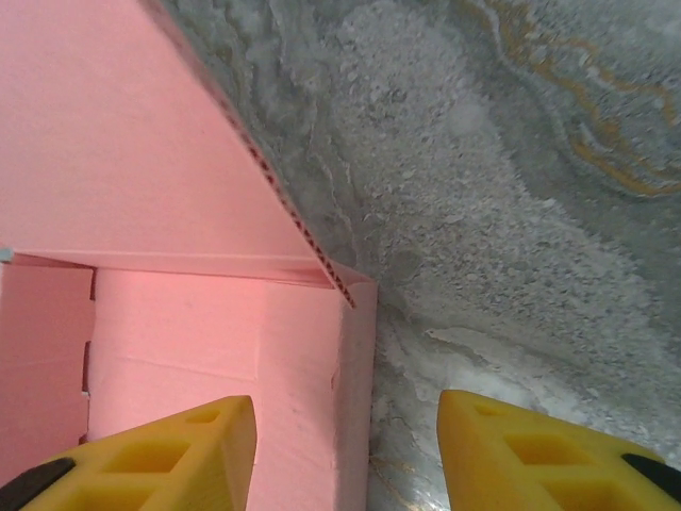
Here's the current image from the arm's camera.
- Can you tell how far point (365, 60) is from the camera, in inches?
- about 6.2 inches
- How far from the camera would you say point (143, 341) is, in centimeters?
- about 18.4 centimeters
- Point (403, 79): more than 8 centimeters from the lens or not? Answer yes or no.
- yes
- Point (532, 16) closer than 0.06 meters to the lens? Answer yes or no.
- no
